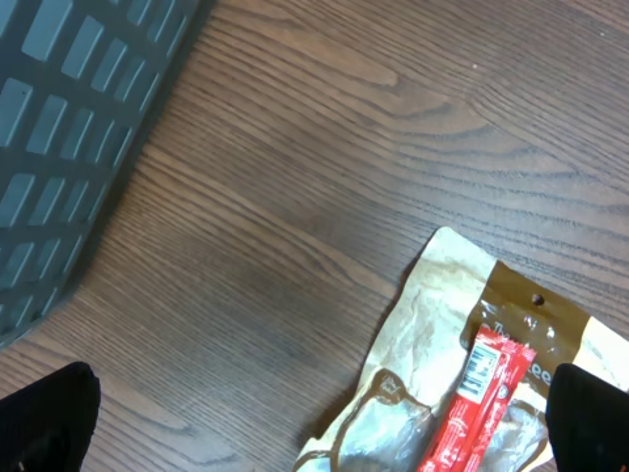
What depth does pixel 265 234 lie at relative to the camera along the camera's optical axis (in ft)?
0.969

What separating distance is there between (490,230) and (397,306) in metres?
0.080

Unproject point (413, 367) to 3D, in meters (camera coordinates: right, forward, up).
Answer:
(0.063, 0.271, -0.084)

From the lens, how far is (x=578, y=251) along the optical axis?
276mm

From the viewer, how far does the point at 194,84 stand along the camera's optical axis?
29.8cm

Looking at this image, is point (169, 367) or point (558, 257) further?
point (169, 367)

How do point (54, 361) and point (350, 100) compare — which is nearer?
point (350, 100)

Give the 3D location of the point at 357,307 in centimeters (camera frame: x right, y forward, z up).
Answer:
(2.9, 29.0, -4.9)

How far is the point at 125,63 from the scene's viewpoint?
8.47 inches

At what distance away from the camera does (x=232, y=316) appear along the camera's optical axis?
11.75 inches

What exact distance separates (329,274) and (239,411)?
11.6cm

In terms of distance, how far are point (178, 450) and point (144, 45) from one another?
0.267 meters

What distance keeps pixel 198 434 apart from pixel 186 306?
93mm

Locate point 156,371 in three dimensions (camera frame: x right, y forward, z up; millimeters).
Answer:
(-113, 305, -97)

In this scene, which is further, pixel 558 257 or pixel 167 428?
pixel 167 428

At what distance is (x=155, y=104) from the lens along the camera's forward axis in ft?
0.909

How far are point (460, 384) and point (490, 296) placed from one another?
0.059 metres

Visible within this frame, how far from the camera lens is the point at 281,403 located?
29.7 cm

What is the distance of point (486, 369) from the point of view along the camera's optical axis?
0.248 metres

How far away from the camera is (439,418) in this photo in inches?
10.46

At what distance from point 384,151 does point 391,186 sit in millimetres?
24
